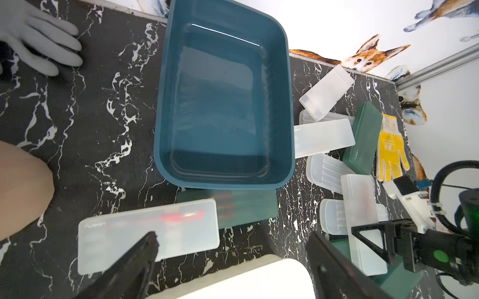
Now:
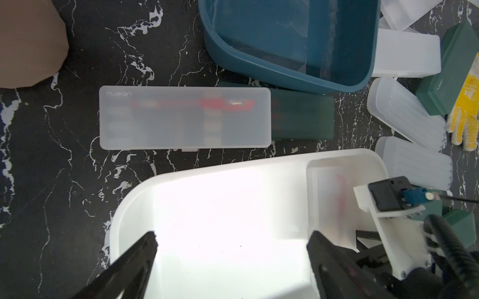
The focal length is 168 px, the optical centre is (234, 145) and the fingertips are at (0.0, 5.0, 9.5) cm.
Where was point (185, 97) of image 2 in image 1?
[149, 216]
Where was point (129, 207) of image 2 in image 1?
out of view
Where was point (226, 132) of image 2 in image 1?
[183, 239]
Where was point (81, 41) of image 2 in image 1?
[65, 181]
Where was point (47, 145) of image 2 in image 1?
[30, 277]
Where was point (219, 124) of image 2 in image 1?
[178, 234]
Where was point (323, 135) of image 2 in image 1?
[269, 216]
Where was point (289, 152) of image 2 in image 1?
[245, 231]
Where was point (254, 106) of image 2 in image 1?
[204, 215]
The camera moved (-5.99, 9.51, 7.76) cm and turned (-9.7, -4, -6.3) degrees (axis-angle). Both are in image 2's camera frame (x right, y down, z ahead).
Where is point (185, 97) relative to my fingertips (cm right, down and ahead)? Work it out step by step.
Match in image 1: (149, 216)
Lens distortion: small, but non-square pixels can throw off triangulation
Depth: about 19.5 cm
Right of the camera: about -5.6 cm
Down from the camera: about -5.3 cm
From the fingertips = (right, down, depth) - fingertips = (-5.6, -5.3, 19.5) - (0.0, 5.0, 9.5) = (-5.6, -10.3, 10.0) cm
Between the fingers? no
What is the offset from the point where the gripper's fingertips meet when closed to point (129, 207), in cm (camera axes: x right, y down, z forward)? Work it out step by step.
Match in image 1: out of view, so can't triangulate
Depth: about 15.4 cm
Right of the camera: about -9.6 cm
Down from the camera: about 5.3 cm
From the fingertips = (right, down, depth) - fingertips = (-9.6, 5.3, 15.4) - (0.0, 5.0, 9.5) = (-9.6, 0.3, 5.9) cm
Between the fingers? no
